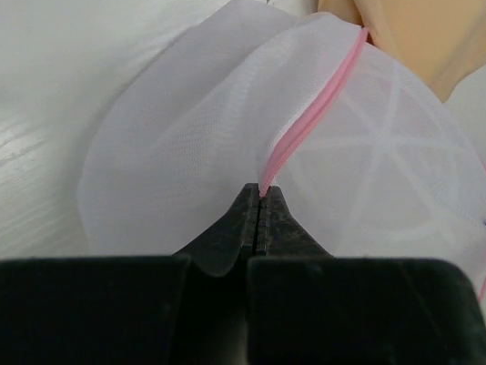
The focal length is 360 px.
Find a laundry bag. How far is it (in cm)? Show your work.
Position in the image: (394, 180)
Endpoints: (103, 120), (477, 155)
Size in the image = √((477 − 103)² + (155 − 120)²) = 376 px
Real size ≈ 19.8 cm
Distance = focal length × real size / size in the image = 360 × 19.8 / 376 = 19.0 cm
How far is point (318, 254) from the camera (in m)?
0.078
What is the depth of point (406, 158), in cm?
18.2
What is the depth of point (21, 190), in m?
0.167
